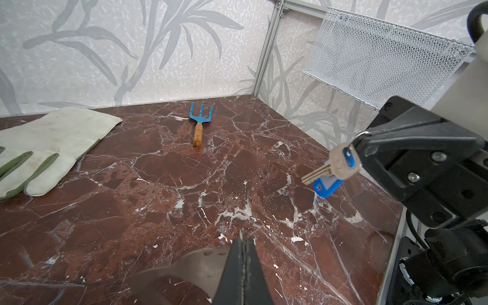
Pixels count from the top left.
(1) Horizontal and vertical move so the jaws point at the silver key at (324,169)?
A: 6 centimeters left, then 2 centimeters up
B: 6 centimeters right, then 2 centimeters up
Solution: B
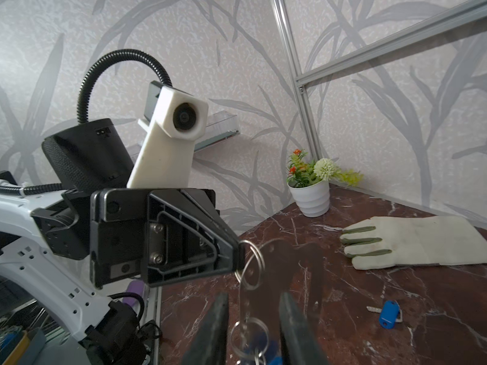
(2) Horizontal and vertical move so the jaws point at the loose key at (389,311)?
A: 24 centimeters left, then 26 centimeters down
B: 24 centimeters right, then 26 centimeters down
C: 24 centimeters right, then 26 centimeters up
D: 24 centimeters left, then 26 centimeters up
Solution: B
